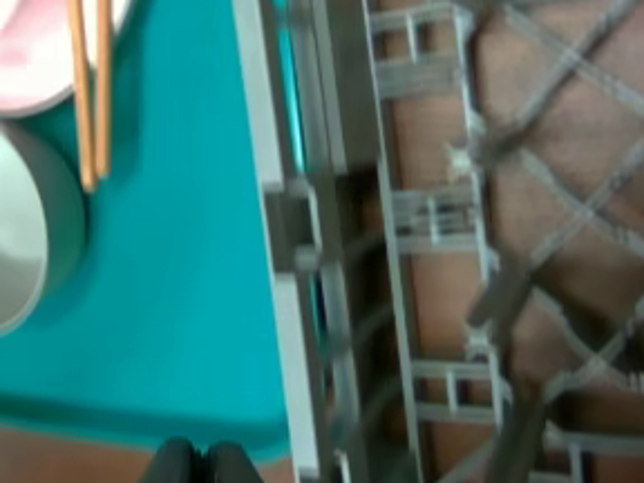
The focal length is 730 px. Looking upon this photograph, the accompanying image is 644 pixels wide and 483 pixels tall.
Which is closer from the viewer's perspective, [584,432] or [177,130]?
[584,432]

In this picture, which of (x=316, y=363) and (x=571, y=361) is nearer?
(x=316, y=363)

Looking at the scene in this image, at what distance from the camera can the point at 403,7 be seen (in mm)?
299

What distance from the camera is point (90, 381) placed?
0.404 metres

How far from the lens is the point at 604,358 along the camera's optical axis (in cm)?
28.8

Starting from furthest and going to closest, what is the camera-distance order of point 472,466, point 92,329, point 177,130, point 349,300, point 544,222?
point 92,329, point 177,130, point 472,466, point 544,222, point 349,300

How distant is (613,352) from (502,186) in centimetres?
7.2

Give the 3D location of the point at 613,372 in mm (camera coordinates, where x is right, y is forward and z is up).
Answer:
(105, 288, -48)

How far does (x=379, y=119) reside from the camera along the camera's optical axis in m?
0.298

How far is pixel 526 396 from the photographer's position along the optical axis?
0.995 ft

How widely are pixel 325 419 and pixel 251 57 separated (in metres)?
0.122

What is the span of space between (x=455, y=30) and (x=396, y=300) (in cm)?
11.0

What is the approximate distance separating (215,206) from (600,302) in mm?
170

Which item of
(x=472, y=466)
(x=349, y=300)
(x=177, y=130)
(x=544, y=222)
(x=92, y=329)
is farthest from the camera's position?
(x=92, y=329)

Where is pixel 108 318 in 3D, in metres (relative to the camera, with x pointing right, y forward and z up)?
(-0.118, 0.391, -0.043)

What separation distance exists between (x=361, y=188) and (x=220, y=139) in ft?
0.265

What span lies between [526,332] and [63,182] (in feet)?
0.752

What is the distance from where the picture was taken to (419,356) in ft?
1.038

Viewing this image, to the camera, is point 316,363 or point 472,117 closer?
point 316,363

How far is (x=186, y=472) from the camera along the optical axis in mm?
81

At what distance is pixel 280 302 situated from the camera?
0.237m

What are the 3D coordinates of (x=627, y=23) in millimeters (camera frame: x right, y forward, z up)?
(104, 269, 76)

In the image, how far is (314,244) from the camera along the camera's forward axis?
0.247 meters
